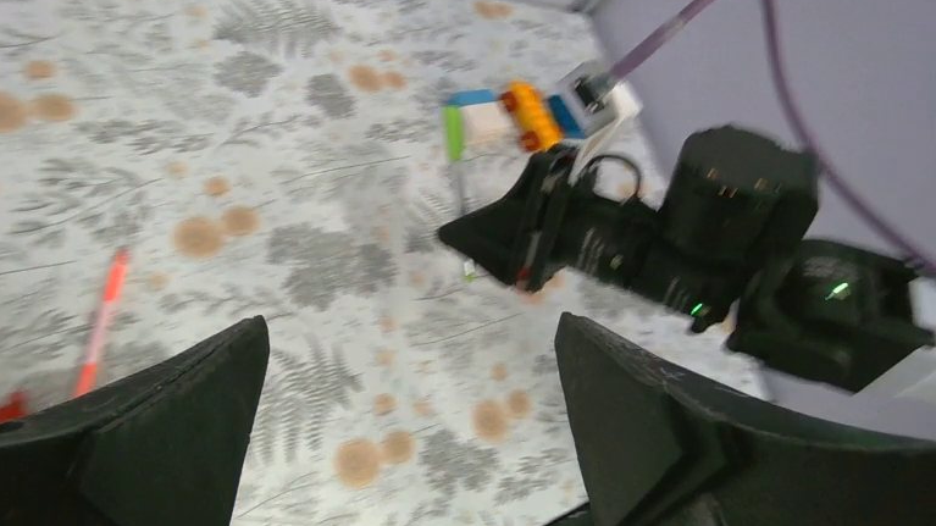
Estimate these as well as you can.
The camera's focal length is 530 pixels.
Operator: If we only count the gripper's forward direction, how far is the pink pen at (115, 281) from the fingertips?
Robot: Roughly 169 millimeters ahead of the tips.
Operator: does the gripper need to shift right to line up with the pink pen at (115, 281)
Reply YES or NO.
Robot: NO
